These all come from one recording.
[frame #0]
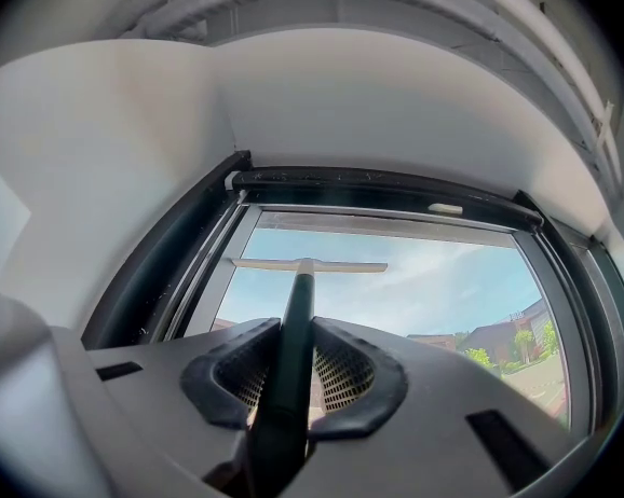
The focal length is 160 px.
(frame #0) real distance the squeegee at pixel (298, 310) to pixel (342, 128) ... 37 cm
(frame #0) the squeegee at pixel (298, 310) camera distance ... 11 cm
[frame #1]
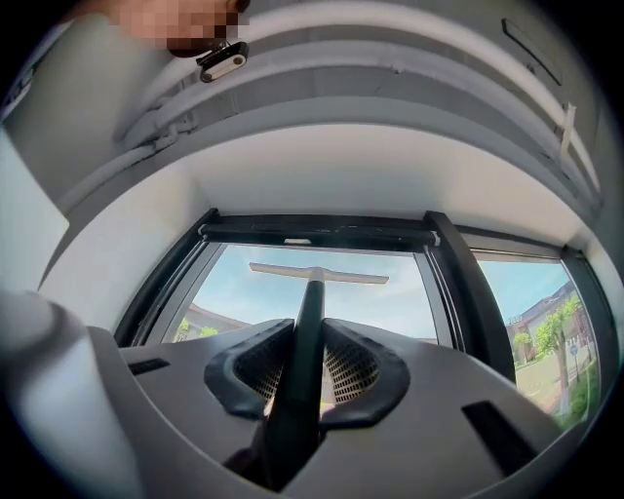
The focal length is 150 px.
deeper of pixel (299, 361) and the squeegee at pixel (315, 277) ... the squeegee at pixel (315, 277)
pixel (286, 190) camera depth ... 49 cm
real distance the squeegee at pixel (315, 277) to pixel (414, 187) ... 46 cm
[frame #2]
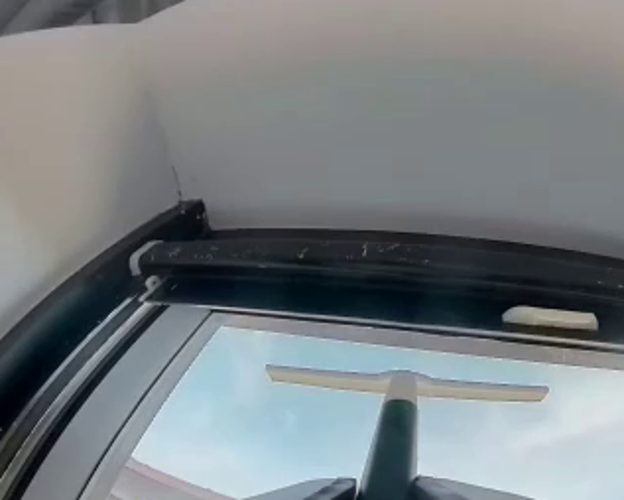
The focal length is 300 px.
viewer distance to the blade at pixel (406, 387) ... 14 cm
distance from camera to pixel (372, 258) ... 24 cm
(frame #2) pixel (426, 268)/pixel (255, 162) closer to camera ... pixel (426, 268)
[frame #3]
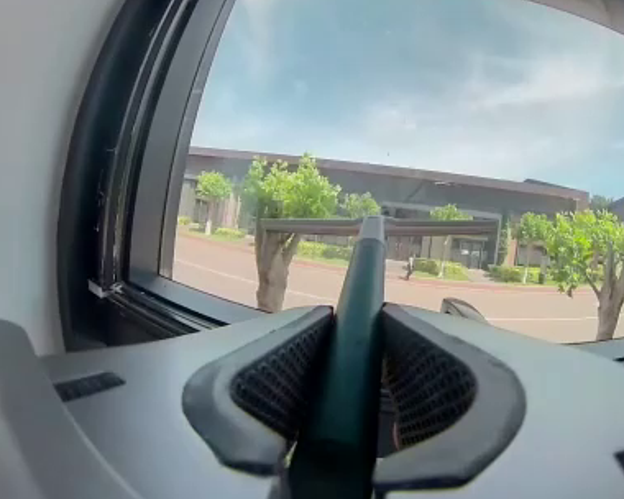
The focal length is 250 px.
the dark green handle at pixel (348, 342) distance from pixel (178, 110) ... 37 cm
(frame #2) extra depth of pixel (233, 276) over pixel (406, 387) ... 14 cm
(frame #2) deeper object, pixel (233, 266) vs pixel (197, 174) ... pixel (197, 174)
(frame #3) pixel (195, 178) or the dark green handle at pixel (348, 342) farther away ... pixel (195, 178)
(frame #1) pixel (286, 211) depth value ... 56 cm
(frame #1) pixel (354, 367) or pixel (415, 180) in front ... pixel (354, 367)
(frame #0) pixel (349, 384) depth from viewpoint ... 7 cm
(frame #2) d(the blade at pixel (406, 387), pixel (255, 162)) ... 34 cm
